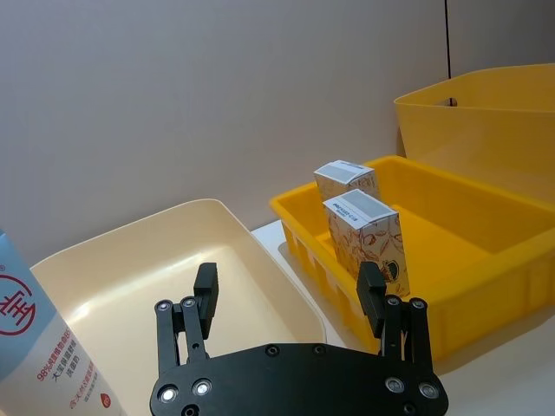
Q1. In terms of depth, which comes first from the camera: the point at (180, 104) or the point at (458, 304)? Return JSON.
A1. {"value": "point at (458, 304)"}

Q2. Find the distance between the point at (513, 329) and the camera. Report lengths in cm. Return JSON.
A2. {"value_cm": 25.7}

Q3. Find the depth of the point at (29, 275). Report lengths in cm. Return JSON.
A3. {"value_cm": 21.9}

